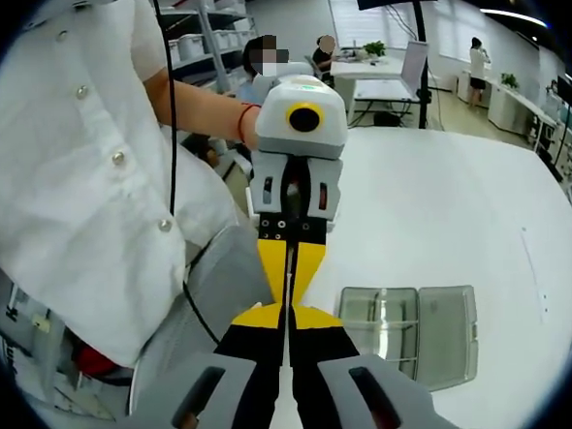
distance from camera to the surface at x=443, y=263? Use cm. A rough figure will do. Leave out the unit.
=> 29
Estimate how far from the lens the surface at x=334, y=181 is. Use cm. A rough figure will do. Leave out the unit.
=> 17
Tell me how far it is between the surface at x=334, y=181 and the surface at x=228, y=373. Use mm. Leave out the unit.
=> 158
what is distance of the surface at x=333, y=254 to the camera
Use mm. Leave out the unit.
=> 368
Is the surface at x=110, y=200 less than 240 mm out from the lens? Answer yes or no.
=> yes
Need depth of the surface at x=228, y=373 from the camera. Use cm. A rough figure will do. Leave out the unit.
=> 5
